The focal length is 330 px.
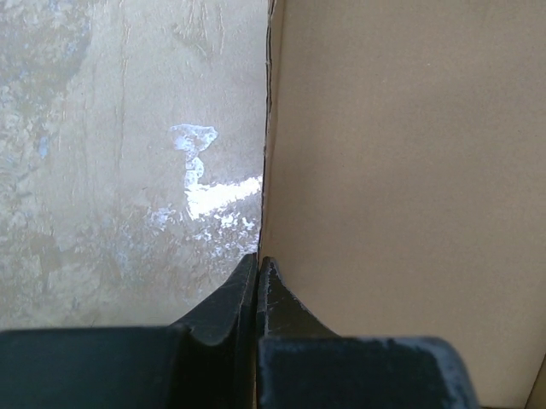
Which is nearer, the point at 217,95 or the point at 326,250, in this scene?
the point at 326,250

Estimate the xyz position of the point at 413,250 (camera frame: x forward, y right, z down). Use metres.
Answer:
(0.189, 0.077, 0.024)

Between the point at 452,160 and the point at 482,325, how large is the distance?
0.331 ft

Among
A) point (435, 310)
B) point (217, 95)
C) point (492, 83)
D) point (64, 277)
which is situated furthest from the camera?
point (64, 277)

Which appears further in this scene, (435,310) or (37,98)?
(37,98)

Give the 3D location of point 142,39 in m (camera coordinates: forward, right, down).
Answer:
(0.219, -0.090, -0.112)

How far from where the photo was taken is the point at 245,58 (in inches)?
8.37

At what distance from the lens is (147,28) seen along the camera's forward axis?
218mm

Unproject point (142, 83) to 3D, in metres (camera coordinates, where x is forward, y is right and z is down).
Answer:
(0.223, -0.092, -0.084)

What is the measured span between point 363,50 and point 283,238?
0.11m

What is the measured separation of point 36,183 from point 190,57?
0.15 m

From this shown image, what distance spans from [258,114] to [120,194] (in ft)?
0.37

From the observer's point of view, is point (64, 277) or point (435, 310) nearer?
point (435, 310)

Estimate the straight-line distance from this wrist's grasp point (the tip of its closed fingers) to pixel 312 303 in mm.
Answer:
68

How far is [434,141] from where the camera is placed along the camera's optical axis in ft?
0.58

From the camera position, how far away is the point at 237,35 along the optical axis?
0.21m

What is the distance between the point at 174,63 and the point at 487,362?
10.80 inches

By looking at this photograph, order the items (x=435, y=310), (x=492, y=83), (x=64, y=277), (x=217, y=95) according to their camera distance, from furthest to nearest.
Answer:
1. (x=64, y=277)
2. (x=217, y=95)
3. (x=435, y=310)
4. (x=492, y=83)

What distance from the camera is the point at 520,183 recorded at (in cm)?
17.9

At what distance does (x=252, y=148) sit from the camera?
21.8cm

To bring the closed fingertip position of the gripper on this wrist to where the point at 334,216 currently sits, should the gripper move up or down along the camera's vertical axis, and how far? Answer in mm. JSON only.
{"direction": "up", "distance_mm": 19}

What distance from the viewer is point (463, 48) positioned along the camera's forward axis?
6.61 inches

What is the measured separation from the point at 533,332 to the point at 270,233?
0.553 feet

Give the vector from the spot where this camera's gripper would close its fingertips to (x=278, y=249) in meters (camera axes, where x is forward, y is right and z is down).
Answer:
(0.043, 0.008, 0.000)

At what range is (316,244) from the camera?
0.627 feet

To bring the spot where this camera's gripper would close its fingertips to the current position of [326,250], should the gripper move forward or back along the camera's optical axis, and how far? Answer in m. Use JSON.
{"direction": "forward", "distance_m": 0.044}

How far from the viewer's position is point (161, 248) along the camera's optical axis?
234 mm
